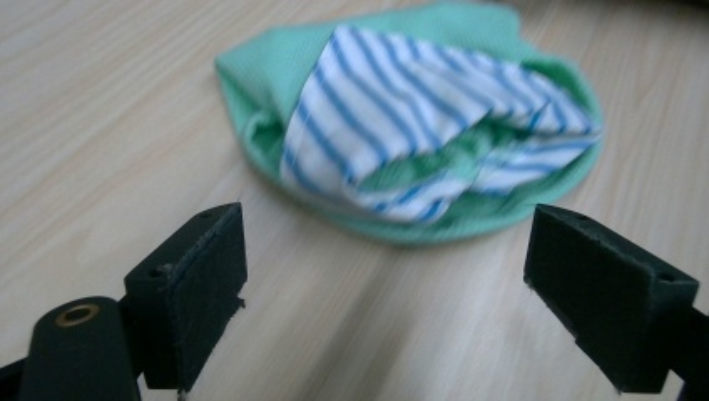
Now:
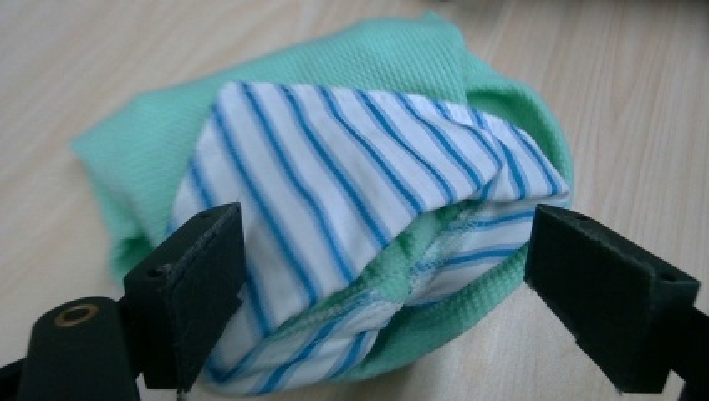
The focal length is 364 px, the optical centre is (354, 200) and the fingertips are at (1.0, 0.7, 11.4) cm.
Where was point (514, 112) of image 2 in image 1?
[556, 80]
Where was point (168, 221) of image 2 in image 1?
[295, 106]
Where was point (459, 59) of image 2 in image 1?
[514, 31]
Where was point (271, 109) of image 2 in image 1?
[373, 46]
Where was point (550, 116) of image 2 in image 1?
[587, 81]
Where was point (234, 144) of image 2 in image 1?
[348, 62]
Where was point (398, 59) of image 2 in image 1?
[468, 27]
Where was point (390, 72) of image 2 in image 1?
[463, 31]
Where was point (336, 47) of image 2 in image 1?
[421, 11]
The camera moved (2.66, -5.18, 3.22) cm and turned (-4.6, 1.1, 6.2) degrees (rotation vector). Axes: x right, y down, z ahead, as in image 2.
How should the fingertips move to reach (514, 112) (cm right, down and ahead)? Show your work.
Same point in image 1: (556, 80)
Lens distortion: small
With the camera's turn undone = (556, 80) rotated by (4.6, -1.1, -6.2) degrees = (537, 27)
Shift in y = 27 - 112 = -85 px
Pixels from centre = 27 - 200 = -173 px
Depth = (focal length × move down - pixels from centre × move ahead) / shift = (364 × (-5.18) - (-173) × 3.22) / (-85) = (-1885.52 - (-557.06)) / (-85) = -1328.46 / (-85) = 15.6 cm
Right of the camera = (x - centre x) × depth / focal length = (514 - 354) × 15.6 / 364 = 6.9 cm
Down from the camera = (y - centre y) × depth / focal length = (112 - 200) × 15.6 / 364 = -3.8 cm
From the fingertips = (right, down, depth) - fingertips = (6.9, -3.8, 15.6) - (1.0, 0.7, 11.4) = (5.9, -4.5, 4.2) cm
If I closed now, would that point be between the fingertips? no
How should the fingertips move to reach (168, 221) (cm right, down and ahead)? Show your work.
Same point in image 1: (295, 106)
Lens distortion: small
With the camera's turn undone = (295, 106) rotated by (4.6, -1.1, -6.2) degrees = (275, 81)
Shift in y = 81 - 221 = -140 px
Pixels from centre = 81 - 200 = -119 px
Depth = (focal length × move down - pixels from centre × move ahead) / shift = (364 × (-5.18) - (-119) × 3.22) / (-140) = (-1885.52 - (-383.18)) / (-140) = -1502.34 / (-140) = 10.7 cm
Right of the camera = (x - centre x) × depth / focal length = (168 - 354) × 10.7 / 364 = -5.5 cm
Down from the camera = (y - centre y) × depth / focal length = (221 - 200) × 10.7 / 364 = 0.6 cm
From the fingertips = (right, down, depth) - fingertips = (-5.5, 0.6, 10.7) - (1.0, 0.7, 11.4) = (-6.5, -0.1, -0.7) cm
If I closed now, would that point be between the fingertips? no
